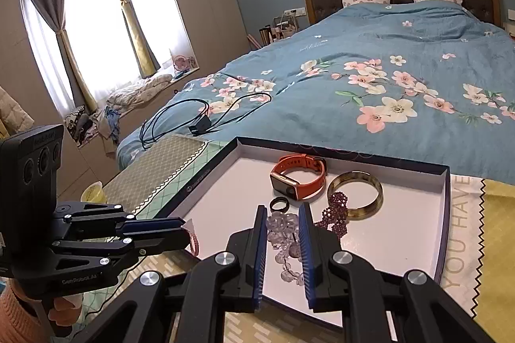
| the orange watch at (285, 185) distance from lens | 28cm |
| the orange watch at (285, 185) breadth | 6cm |
